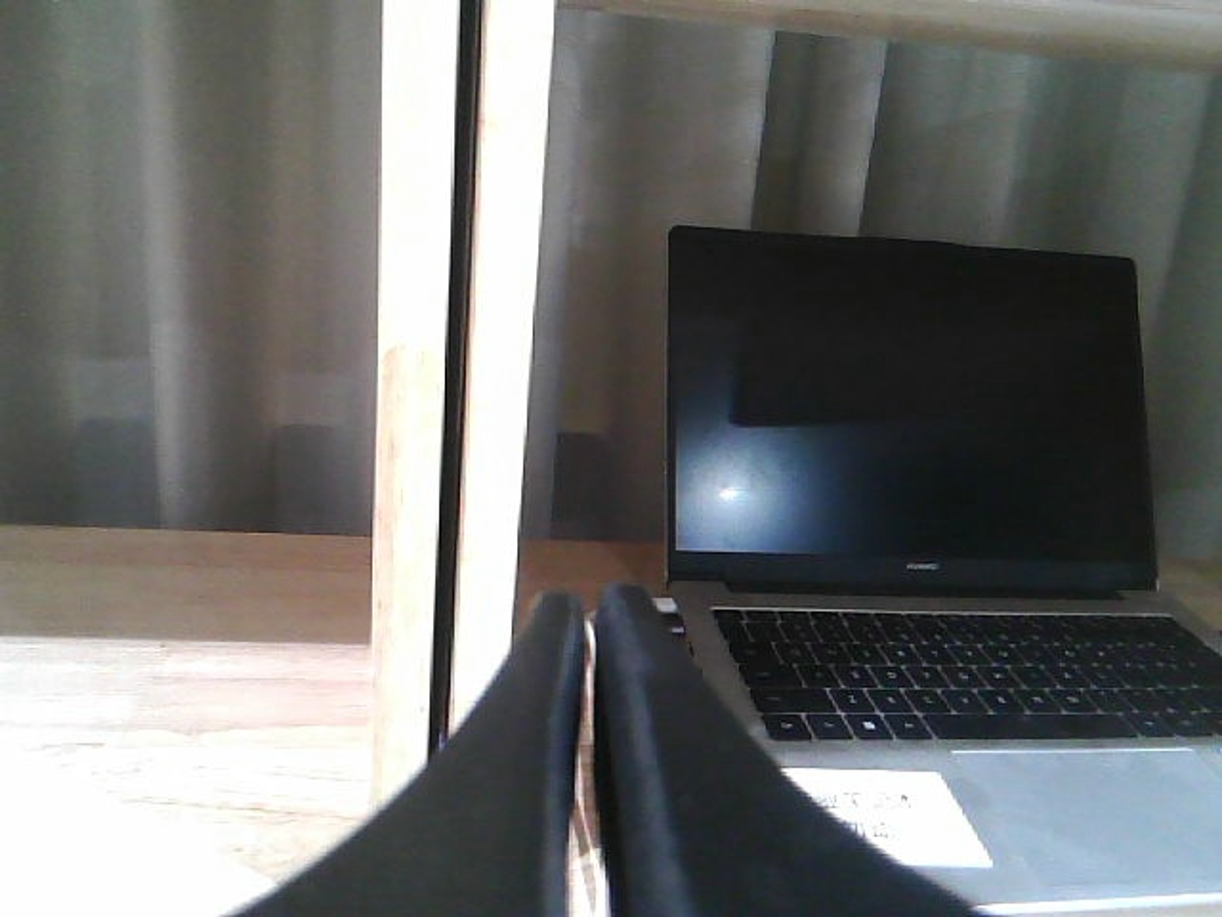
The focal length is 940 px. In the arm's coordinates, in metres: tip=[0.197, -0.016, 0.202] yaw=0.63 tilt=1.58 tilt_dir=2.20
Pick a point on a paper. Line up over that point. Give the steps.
Paper: at (905, 810)
Where the gripper would land: (590, 650)
Error right in the picture ≈ 0.146 m
Error up in the picture ≈ 0.192 m (measured parallel to the ground, though from here the point appears below the landing spot)
Picture right, in the arm's axes = (cos(yaw), sin(yaw)) = (cos(0.63), sin(0.63)) = (0.808, 0.589)
Picture up, in the arm's axes = (-sin(yaw), cos(yaw)) = (-0.589, 0.808)
Move = error right * picture right + error up * picture up = 0.146 * (0.808, 0.589) + 0.192 * (-0.589, 0.808) = (0.005, 0.241) m
New position = tip + move = (0.197, -0.016) + (0.005, 0.241) = (0.202, 0.225) m
Length of the move = sqrt(0.005^2 + 0.241^2) = 0.241 m
Already lined up (within 0.02 m)? 0.241 >= 0.02, so no
